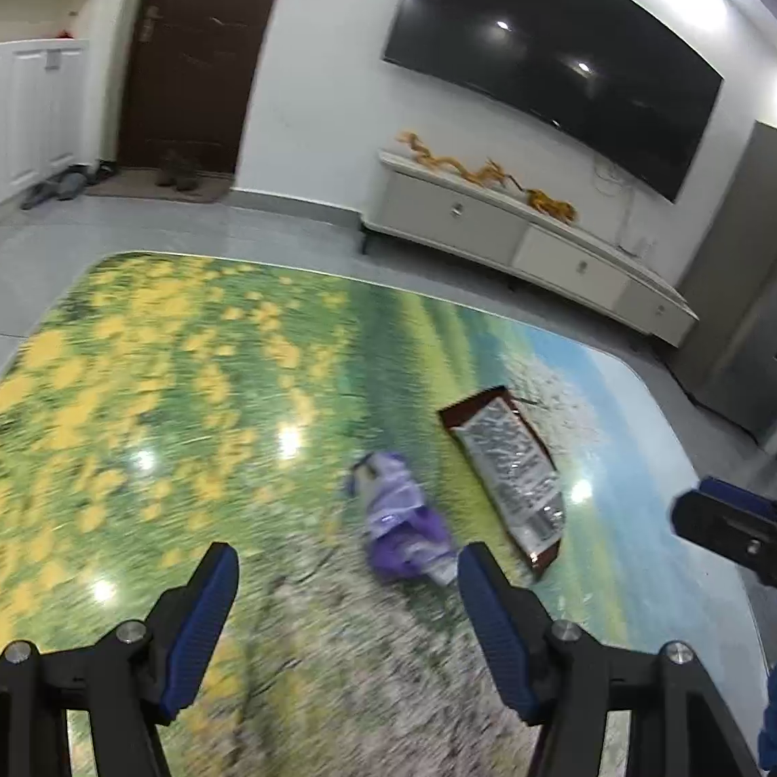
- Find a crumpled purple wrapper and give the pixel.
- (x=404, y=524)
- Give a pixel on the picture-printed table, and its distance along the optical axis in cm.
- (x=117, y=403), 20.4 cm
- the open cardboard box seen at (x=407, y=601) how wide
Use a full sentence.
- I'd need a view that shows the open cardboard box, and this one doesn't.
